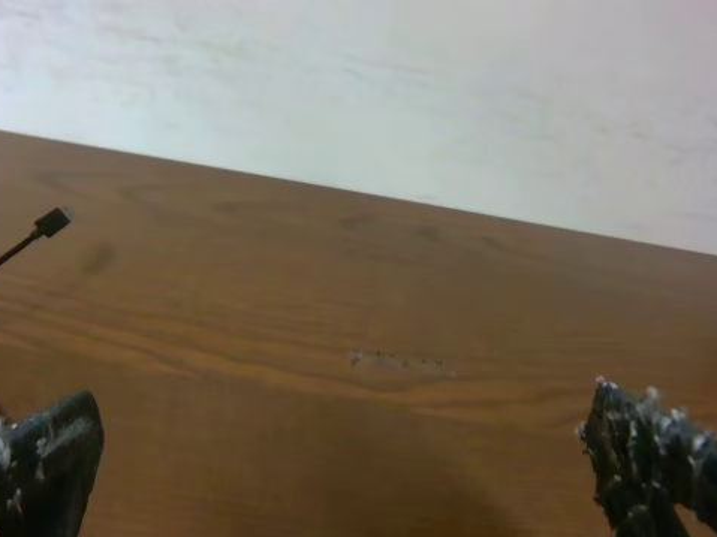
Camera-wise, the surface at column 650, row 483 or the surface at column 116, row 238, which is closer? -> Of the surface at column 650, row 483 and the surface at column 116, row 238, the camera is closer to the surface at column 650, row 483.
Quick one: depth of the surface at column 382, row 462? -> The z-distance from the camera to the surface at column 382, row 462 is 28.1 centimetres.
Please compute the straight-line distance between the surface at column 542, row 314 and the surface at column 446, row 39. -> The segment joining the surface at column 542, row 314 and the surface at column 446, row 39 has a length of 29.5 centimetres.
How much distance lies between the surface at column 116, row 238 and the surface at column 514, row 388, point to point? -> Measured in 3D, the distance from the surface at column 116, row 238 to the surface at column 514, row 388 is 35.3 centimetres.
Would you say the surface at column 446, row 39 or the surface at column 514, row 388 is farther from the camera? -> Given the surface at column 446, row 39 and the surface at column 514, row 388, the farther one from the lens is the surface at column 446, row 39.
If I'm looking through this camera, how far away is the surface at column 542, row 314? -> From the lens, the surface at column 542, row 314 is about 44.2 centimetres away.
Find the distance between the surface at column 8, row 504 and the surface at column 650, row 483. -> Taking depth into account, the surface at column 8, row 504 and the surface at column 650, row 483 are 9.7 centimetres apart.
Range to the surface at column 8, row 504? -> The camera's distance to the surface at column 8, row 504 comes out to 7.1 centimetres.
